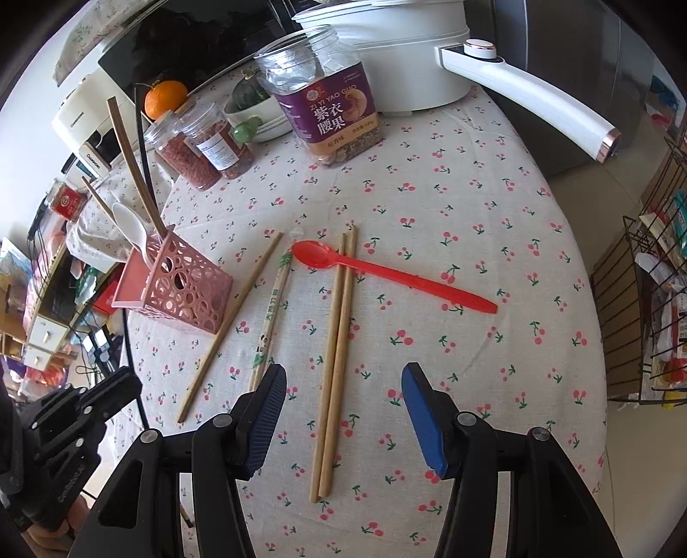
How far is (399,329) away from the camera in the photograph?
0.200 metres

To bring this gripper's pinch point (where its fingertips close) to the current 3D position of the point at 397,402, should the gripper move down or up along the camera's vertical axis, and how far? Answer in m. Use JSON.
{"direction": "down", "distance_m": 0.036}

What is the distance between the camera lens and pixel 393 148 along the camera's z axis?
0.891 ft

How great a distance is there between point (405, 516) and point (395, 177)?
308 mm

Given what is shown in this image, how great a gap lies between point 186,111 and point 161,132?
11.6 cm

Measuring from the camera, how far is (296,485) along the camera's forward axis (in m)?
0.175

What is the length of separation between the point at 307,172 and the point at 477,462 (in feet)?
1.065

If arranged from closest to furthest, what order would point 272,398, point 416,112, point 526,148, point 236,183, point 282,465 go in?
point 272,398 < point 282,465 < point 526,148 < point 416,112 < point 236,183

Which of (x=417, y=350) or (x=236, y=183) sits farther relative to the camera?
(x=236, y=183)

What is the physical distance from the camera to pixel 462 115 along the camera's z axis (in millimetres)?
262

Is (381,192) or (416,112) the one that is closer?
(381,192)

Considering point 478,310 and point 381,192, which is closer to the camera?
point 478,310

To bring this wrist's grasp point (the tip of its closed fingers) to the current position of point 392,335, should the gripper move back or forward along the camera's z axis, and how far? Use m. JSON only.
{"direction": "forward", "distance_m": 0.071}

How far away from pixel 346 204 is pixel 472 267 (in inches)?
5.55

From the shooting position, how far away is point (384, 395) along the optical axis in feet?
0.607

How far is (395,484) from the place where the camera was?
0.511 ft

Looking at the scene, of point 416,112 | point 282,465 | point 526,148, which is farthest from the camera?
point 416,112

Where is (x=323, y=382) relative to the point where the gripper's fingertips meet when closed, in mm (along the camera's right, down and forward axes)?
(-18, 26, 69)

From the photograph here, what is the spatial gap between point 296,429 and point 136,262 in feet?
0.737

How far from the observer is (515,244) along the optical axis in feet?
0.631

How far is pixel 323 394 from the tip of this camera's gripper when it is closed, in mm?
77

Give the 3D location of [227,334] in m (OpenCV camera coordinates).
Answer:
(-0.118, 0.033, 0.247)

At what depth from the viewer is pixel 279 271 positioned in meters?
0.250

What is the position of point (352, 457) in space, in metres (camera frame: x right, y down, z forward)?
(0.005, 0.116, 0.174)

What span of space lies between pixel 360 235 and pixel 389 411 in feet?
0.513

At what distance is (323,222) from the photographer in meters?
0.261

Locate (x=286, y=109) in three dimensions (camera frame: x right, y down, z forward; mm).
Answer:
(-61, -197, 213)
